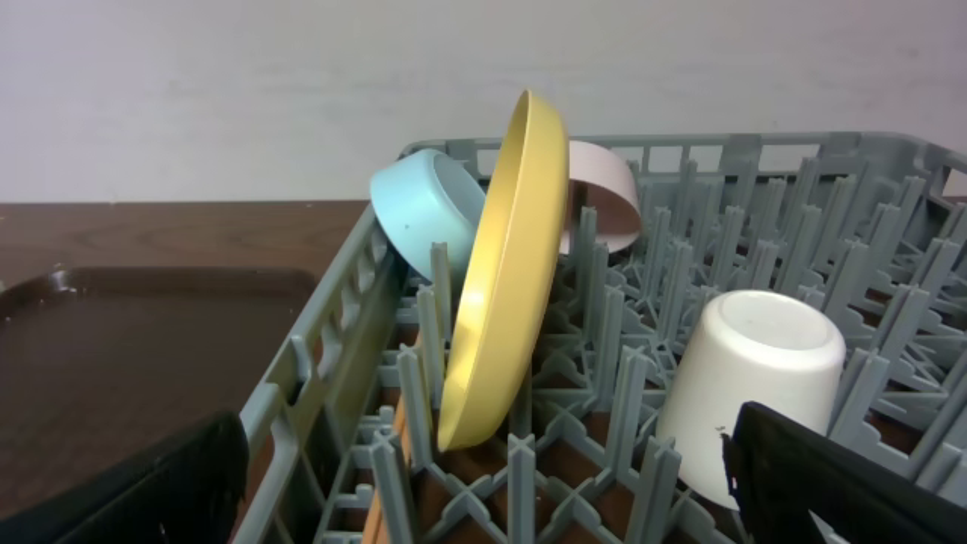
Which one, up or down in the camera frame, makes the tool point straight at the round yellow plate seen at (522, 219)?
The gripper should go up.

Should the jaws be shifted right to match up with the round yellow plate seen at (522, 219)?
Yes.

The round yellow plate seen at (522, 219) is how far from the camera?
I'd estimate 17.4 cm.

